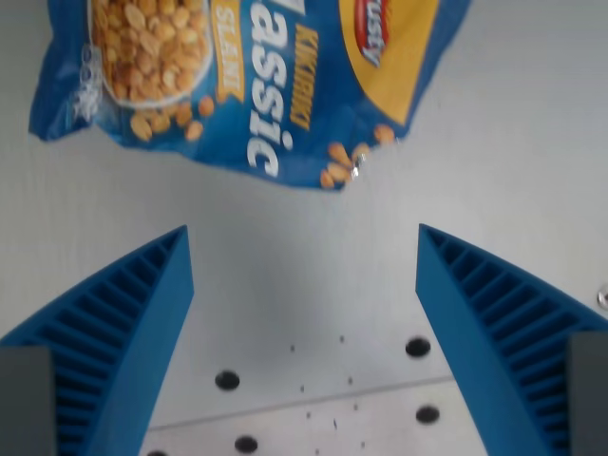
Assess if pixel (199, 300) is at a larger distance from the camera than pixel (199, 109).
Yes

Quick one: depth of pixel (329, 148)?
Around 32.1 centimeters

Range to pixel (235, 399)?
Around 42.7 centimeters

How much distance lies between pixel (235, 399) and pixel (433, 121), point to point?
Around 24.4 centimeters

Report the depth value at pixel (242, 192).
Around 36.3 centimeters

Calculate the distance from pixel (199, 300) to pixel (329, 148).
Around 14.6 centimeters

